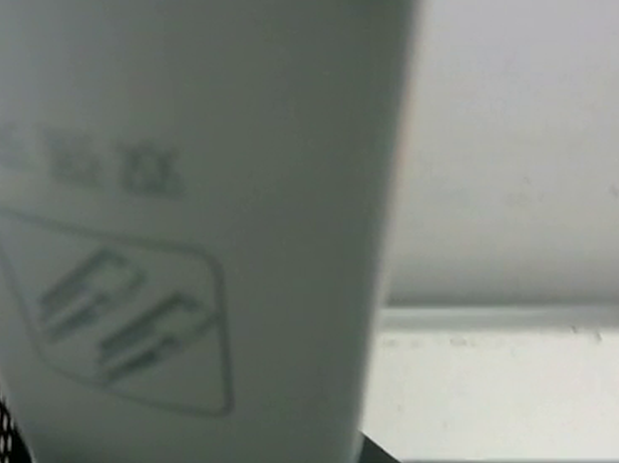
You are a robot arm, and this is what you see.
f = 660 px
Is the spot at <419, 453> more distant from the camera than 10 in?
yep
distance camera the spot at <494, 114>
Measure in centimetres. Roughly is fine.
63 cm
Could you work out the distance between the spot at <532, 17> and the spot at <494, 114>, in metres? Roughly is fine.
0.09 m
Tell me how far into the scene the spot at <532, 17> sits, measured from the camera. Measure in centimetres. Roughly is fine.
58 cm
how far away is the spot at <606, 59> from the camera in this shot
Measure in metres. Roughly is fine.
0.61 m
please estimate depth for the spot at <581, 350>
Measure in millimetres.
713 mm
